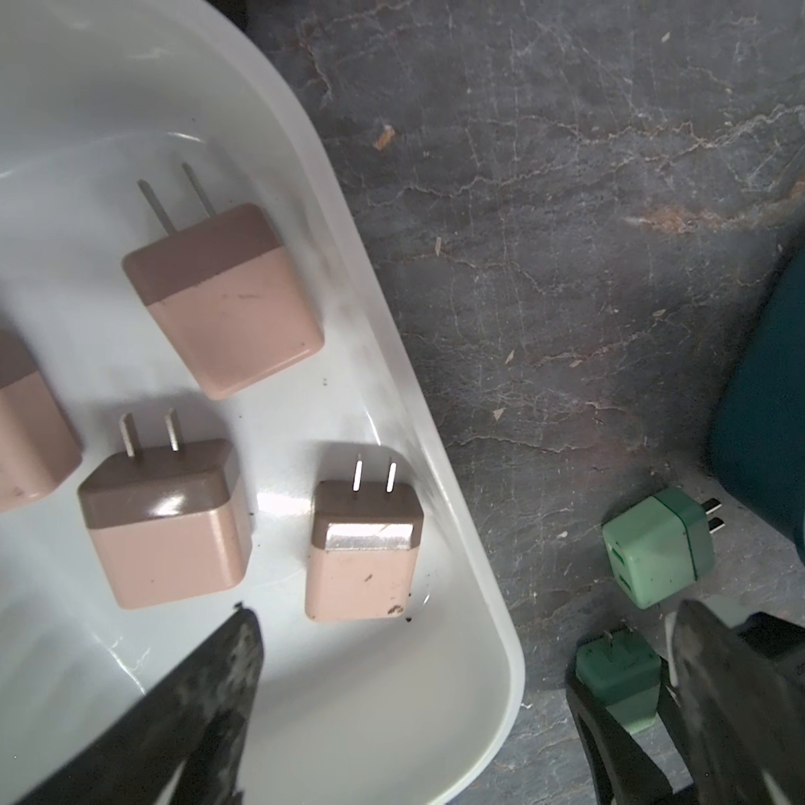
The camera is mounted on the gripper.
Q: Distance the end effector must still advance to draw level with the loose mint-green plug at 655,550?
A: Approx. 10.4 cm.
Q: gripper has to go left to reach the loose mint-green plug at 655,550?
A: No.
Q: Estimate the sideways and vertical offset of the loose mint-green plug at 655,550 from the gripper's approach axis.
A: Right 9.7 cm / down 7.7 cm.
